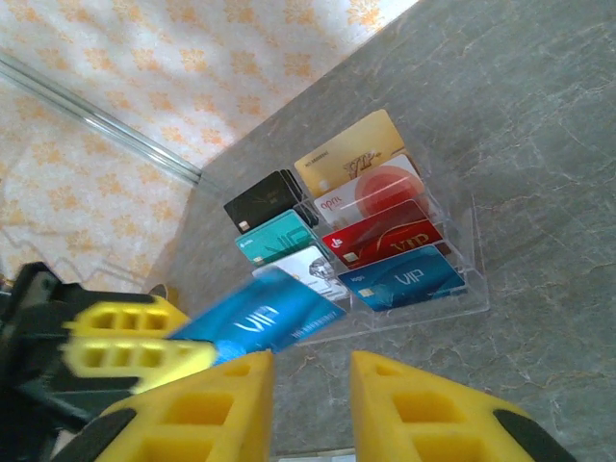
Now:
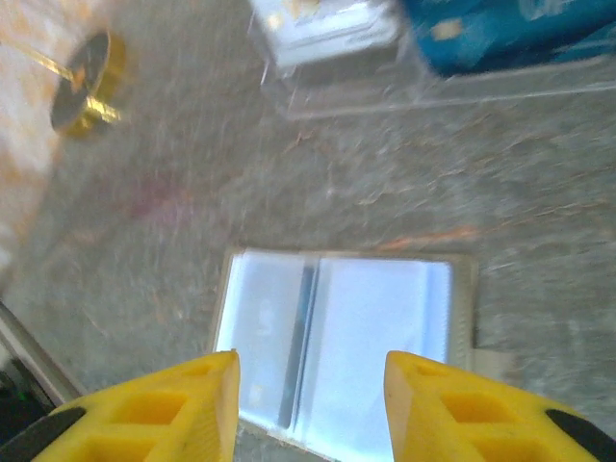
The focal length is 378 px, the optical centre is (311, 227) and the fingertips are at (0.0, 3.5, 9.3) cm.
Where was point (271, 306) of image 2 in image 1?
out of view
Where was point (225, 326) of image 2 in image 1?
out of view
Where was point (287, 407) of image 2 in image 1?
out of view
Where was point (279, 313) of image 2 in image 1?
out of view
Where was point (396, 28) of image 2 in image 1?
[344, 290]
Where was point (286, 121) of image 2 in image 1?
[296, 347]
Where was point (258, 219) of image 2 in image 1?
[286, 429]
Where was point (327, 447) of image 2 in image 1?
out of view
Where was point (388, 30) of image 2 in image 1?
[341, 291]
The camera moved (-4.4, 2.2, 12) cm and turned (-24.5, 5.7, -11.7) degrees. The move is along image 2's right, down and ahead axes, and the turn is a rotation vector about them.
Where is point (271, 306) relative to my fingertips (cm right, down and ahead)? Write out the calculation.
In image 1: out of view, so can't triangulate
Estimated depth: about 22.5 cm
Right of the camera = (x - centre x) * depth / focal length = (271 - 311) * 22.5 / 378 = -2.4 cm
Down from the camera = (y - centre y) * depth / focal length = (306 - 227) * 22.5 / 378 = 4.7 cm
From the fingertips = (right, down, depth) - fingertips = (-2.4, 4.7, 22.5) - (0.0, 3.5, 9.3) = (-2.4, 1.2, 13.2) cm
Is that point where the fingertips would close? no
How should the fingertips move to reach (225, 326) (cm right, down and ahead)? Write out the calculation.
In image 1: out of view, so can't triangulate
Estimated depth: about 24.4 cm
Right of the camera = (x - centre x) * depth / focal length = (225 - 311) * 24.4 / 378 = -5.6 cm
Down from the camera = (y - centre y) * depth / focal length = (326 - 227) * 24.4 / 378 = 6.4 cm
From the fingertips = (right, down, depth) - fingertips = (-5.6, 6.4, 24.4) - (0.0, 3.5, 9.3) = (-5.6, 2.9, 15.1) cm
Is that point where the fingertips would close? no
